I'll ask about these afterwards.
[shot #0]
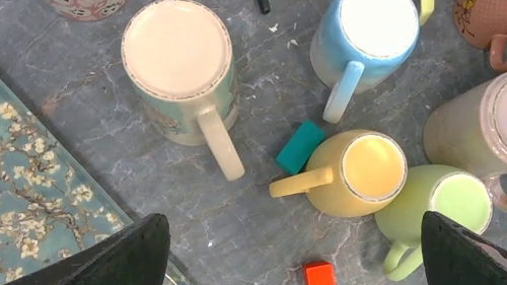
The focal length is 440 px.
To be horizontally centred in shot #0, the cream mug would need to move right.
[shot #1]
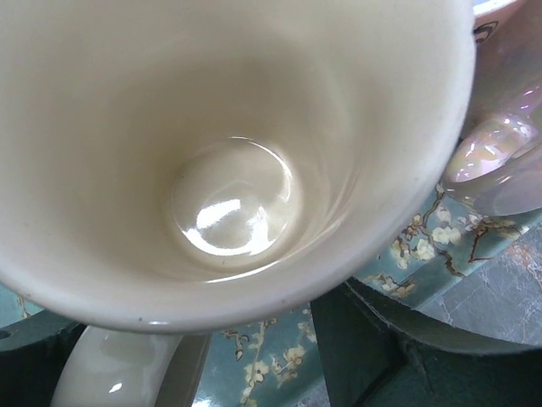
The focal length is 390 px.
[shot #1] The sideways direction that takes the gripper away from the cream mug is right.
